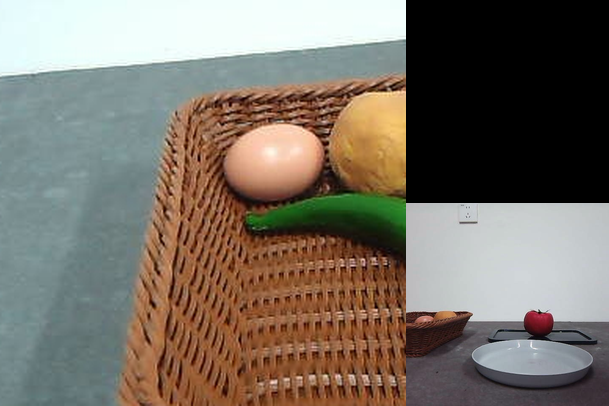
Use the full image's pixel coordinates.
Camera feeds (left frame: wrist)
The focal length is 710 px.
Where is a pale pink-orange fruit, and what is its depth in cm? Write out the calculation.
Pixel: (272, 160)
Edge pixels: (223, 163), (323, 163)
Span in pixels = 323 - 223 = 100 px
Actual span ~ 5.7 cm
Distance = focal length * actual span / span in pixels = 710 * 5.7 / 100 = 40.5 cm
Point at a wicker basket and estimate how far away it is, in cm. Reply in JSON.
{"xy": [223, 369], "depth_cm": 28.6}
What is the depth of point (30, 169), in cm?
50.6
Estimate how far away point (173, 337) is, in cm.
24.8
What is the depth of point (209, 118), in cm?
41.9
